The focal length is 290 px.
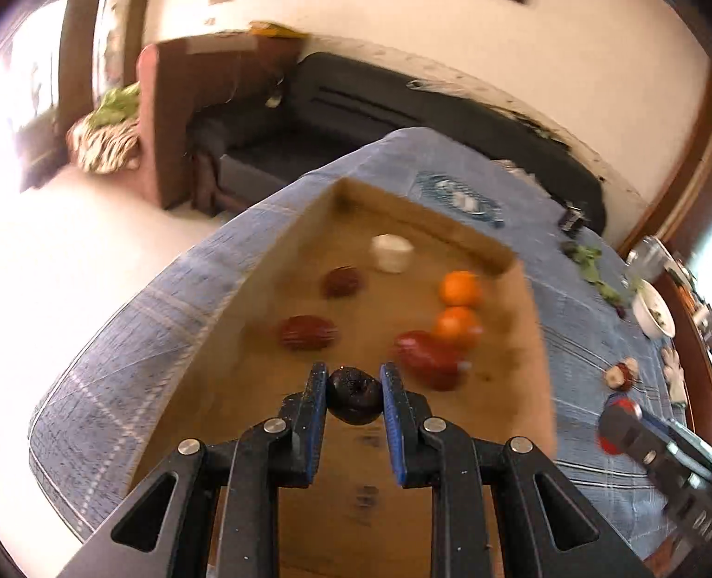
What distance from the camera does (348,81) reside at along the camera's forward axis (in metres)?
1.18

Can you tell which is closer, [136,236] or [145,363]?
[145,363]

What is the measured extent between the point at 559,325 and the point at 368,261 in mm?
243

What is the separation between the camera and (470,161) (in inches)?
22.22

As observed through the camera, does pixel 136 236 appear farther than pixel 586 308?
Yes

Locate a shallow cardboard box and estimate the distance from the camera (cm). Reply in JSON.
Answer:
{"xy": [282, 244], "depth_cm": 18.6}

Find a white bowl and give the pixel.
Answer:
(654, 311)

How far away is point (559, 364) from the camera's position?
9.26 inches

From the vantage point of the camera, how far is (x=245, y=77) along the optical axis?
108.7cm

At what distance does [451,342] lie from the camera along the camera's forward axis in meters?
0.19

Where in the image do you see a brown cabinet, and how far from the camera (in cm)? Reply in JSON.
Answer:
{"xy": [168, 123], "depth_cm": 92.9}

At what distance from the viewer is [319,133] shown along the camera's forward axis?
1.30 meters

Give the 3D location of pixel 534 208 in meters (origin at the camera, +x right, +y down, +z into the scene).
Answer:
(0.382, -0.174, 0.510)

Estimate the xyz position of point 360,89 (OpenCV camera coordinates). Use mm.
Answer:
(23, -1003, 1185)

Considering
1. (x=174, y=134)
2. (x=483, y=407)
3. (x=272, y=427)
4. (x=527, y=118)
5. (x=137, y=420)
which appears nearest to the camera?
(x=272, y=427)

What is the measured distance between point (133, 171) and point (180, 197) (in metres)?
0.35

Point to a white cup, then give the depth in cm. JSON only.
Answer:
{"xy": [391, 252], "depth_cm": 22.7}

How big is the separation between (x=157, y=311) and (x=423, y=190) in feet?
1.17

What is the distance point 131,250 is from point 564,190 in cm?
211.4

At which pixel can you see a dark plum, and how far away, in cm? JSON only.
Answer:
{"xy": [354, 395], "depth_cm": 10.8}

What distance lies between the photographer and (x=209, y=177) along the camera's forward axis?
1157mm

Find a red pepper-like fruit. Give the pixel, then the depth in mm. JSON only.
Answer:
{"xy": [426, 358], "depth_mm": 167}

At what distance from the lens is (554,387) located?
0.698 ft
